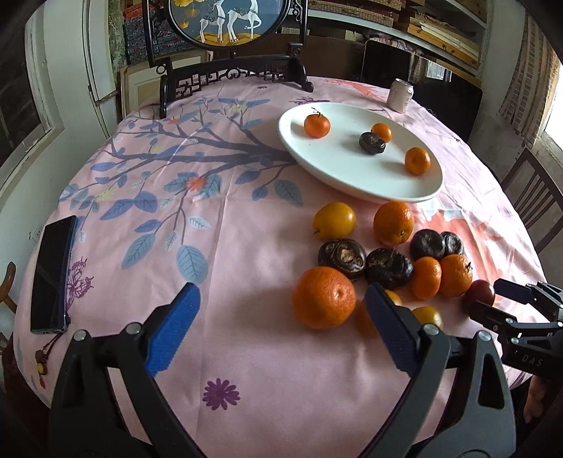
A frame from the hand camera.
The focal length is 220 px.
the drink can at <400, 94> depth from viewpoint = 17.1 in.
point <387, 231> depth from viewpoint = 7.3 in.
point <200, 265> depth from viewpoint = 7.0 in.
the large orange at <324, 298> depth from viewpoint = 5.2 in.
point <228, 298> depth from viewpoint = 6.4 in.
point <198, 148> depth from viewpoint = 11.6 in.
